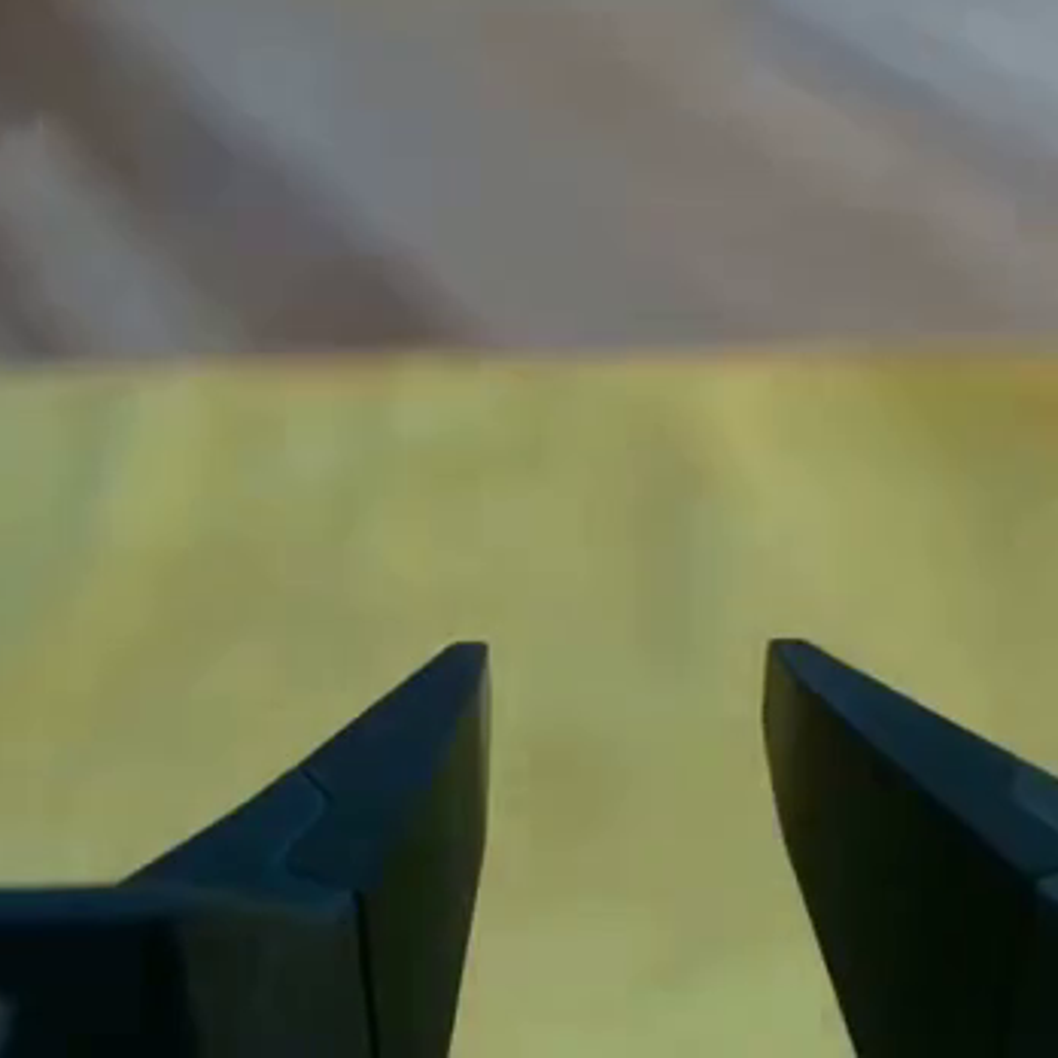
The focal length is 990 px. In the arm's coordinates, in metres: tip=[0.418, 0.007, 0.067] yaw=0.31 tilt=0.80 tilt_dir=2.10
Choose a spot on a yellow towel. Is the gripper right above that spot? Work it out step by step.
Yellow towel: at (135, 567)
Where the gripper would land: (693, 784)
Gap right in the picture ≈ -0.117 m
Gap up in the picture ≈ 0.049 m
Picture right, in the arm's axes = (cos(yaw), sin(yaw)) = (cos(0.31), sin(0.31)) = (0.952, 0.305)
Picture up, in the arm's axes = (-sin(yaw), cos(yaw)) = (-0.305, 0.952)
Move = gap right · picture right + gap up · picture up = -0.117 · (0.952, 0.305) + 0.049 · (-0.305, 0.952) = (-0.126, 0.011) m
New position = tip + move = (0.418, 0.007) + (-0.126, 0.011) = (0.292, 0.018) m
Distance to move = √((-0.126)² + 0.011²) = 0.126 m
Lined up (within 0.02 m)? 0.126 ≥ 0.02, so no
